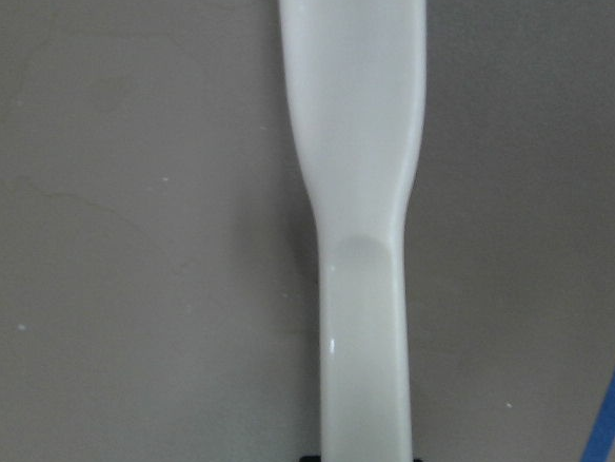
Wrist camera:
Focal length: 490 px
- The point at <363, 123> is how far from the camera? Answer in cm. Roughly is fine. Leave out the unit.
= 17
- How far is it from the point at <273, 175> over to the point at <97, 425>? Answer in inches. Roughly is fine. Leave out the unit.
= 6
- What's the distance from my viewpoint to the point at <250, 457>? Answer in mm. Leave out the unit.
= 225
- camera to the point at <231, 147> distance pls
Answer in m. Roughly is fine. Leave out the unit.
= 0.20
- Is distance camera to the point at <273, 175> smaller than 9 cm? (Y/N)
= N
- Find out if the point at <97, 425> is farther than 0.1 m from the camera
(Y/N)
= Y
